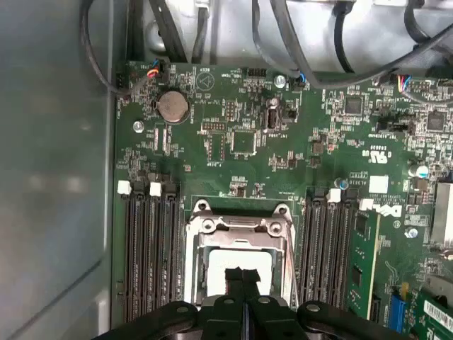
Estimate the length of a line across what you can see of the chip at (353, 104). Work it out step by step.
Actual size ≈ 1.2 cm
Endpoints: (353, 97), (353, 115)
Apparent size = 115 - 97 = 18 px
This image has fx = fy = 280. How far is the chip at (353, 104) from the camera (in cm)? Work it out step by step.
Depth = focal length · actual size / apparent size = 280 · 1.2 / 18 = 18.7 cm
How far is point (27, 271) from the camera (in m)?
0.12
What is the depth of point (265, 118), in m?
0.20
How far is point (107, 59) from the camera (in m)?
0.18
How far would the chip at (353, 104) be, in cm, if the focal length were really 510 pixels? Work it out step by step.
Depth = focal length · actual size / apparent size = 510 · 1.2 / 18 = 34.0 cm
